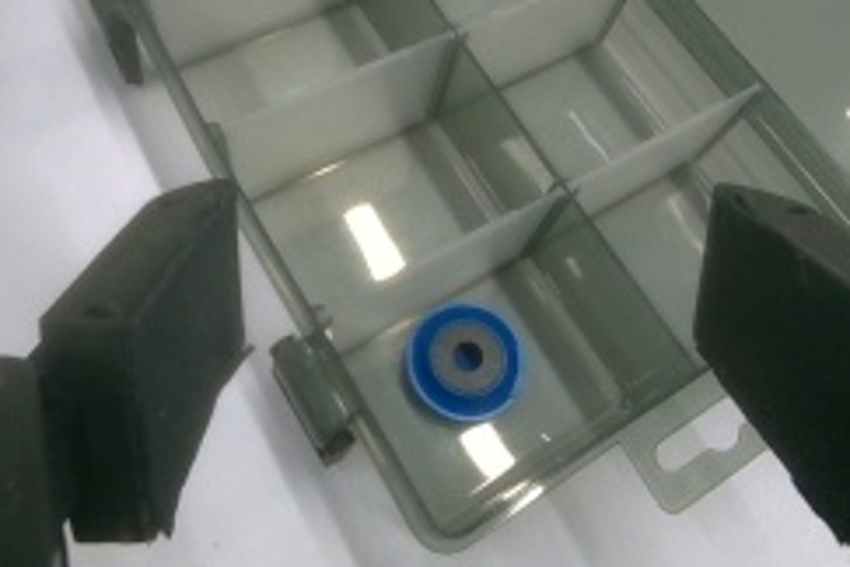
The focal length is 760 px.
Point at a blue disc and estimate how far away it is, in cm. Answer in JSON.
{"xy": [459, 362], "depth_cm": 18.6}
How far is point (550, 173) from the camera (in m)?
0.175
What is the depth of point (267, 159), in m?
0.189
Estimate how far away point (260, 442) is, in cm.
17.8
